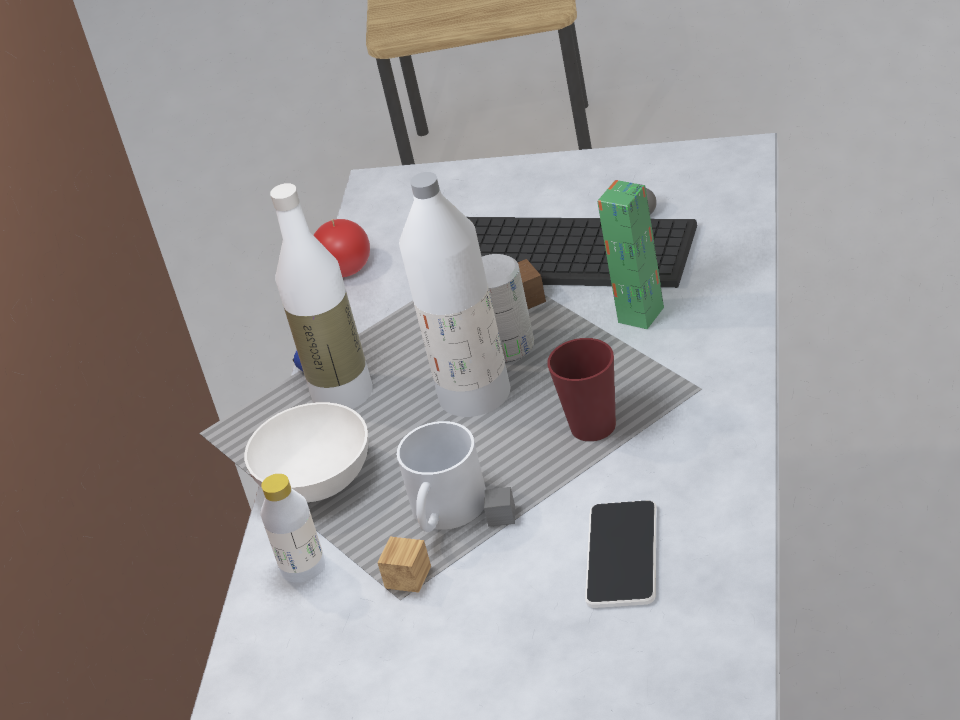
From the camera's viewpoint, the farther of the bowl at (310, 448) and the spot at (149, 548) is the spot at (149, 548).
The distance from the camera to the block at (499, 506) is 2.13 m.
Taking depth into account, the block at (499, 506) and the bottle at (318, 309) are 0.33 m apart.
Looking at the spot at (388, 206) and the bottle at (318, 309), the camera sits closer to the bottle at (318, 309).
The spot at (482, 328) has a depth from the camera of 2.24 m.
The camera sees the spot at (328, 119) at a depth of 4.71 m.
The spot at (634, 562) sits 2.06 m from the camera.
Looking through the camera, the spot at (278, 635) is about 2.08 m away.
